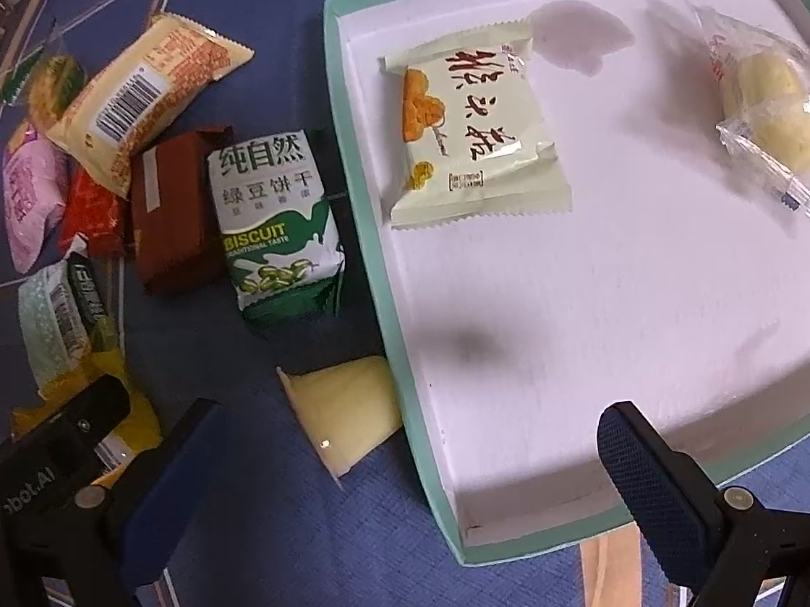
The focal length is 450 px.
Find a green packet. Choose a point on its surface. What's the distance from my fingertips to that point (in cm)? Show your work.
Where the fingertips would meet: at (413, 393), depth: about 12.9 cm
Green packet: at (279, 230), depth: about 15.1 cm
Ahead = object depth - fingertip depth = 15.1 - 12.9 = 2.2 cm
Right of the fingertips: about -4.7 cm
Down from the fingertips: about -5.1 cm
Total distance = sqrt(ahead^2 + right^2 + down^2) = sqrt(2.2^2 + (-4.7)^2 + (-5.1)^2) = 7.3 cm
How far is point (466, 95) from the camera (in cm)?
16.1
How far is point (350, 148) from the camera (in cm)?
15.8
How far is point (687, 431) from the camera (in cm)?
14.4
